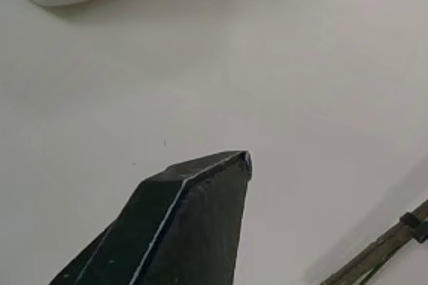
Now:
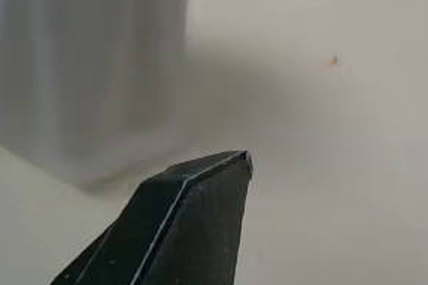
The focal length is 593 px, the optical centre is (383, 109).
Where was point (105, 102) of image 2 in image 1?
out of view
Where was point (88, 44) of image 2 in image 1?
out of view
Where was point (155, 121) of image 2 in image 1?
out of view
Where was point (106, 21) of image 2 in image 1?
out of view
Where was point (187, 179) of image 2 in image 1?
on the gripper
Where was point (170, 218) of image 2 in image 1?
on the gripper
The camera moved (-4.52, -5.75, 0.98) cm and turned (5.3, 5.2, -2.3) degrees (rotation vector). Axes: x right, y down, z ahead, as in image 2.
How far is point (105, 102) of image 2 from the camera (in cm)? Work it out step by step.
In image 1: out of view, so can't triangulate
Depth ~ 19.7 cm
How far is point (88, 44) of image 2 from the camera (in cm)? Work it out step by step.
In image 1: out of view, so can't triangulate
Depth ~ 17.1 cm
